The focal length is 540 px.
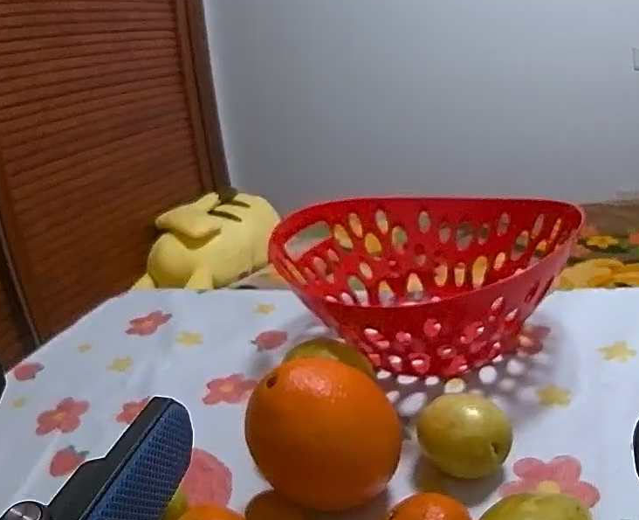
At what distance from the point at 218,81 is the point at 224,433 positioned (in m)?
2.336

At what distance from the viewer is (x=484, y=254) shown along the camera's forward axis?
1.571 ft

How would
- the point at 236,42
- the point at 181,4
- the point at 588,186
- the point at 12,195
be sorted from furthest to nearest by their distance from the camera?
the point at 236,42
the point at 588,186
the point at 181,4
the point at 12,195

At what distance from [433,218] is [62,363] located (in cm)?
40.2

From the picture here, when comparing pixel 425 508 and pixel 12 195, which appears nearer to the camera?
pixel 425 508

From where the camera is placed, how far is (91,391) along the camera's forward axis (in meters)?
0.444

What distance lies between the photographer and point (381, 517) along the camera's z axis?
0.269 meters

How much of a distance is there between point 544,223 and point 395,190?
195.0 cm

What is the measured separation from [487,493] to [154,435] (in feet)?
0.756

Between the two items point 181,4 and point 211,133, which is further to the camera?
point 211,133

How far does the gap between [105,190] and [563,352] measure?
40.47 inches

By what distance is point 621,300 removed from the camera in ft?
1.407

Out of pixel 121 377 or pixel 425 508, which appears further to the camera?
pixel 121 377

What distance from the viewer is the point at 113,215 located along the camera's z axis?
1.155 meters

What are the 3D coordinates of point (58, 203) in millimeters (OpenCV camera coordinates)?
(-537, -110, 1000)

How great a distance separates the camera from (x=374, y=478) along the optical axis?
0.822 feet

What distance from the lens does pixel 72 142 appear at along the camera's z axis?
40.51 inches

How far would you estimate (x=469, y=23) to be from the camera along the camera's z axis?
195.7 cm

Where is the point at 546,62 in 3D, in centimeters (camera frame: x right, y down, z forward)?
(88.3, -79.6, 190.7)

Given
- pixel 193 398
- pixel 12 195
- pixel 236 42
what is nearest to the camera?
pixel 193 398

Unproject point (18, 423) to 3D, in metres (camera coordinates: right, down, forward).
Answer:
(-0.268, 0.140, 0.403)

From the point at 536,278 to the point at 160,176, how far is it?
116.2 cm

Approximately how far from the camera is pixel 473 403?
0.277 metres
